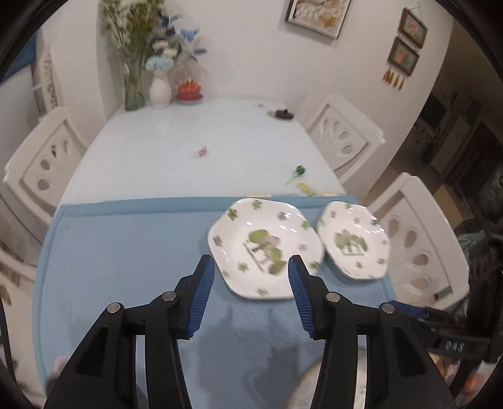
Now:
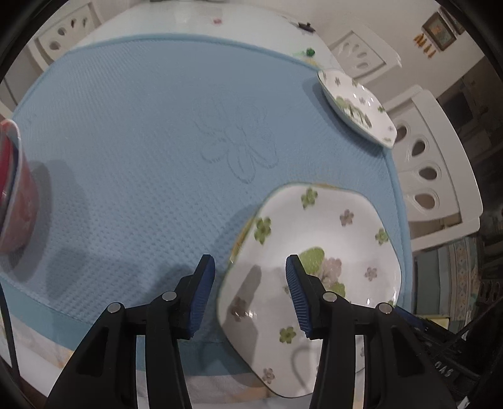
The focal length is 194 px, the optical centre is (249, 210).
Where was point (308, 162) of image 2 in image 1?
hidden
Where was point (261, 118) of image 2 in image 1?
[278, 309]
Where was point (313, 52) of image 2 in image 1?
[303, 170]
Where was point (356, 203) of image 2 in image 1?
hidden
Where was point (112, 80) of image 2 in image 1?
[138, 285]
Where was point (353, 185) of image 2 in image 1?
hidden
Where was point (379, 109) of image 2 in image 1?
[372, 223]
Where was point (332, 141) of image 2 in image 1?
hidden
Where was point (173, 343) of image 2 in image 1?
on the gripper
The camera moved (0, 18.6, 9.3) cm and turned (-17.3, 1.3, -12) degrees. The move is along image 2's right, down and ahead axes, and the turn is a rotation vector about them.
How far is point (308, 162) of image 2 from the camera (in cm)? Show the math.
Same point in image 1: hidden, so can't triangulate
Depth ~ 21.7 cm
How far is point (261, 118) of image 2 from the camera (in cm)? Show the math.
Same point in image 1: (278, 309)
Lens distortion: too large to triangulate
Depth ~ 21.8 cm
